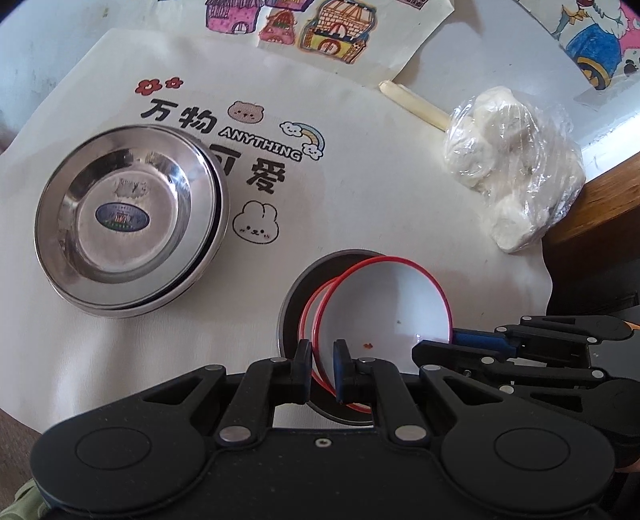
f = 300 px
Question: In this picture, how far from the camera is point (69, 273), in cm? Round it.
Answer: about 16 cm

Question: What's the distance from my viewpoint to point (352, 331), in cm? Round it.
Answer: about 18 cm

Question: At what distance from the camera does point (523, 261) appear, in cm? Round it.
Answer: about 38 cm

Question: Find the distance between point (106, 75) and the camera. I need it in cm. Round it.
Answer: about 23 cm

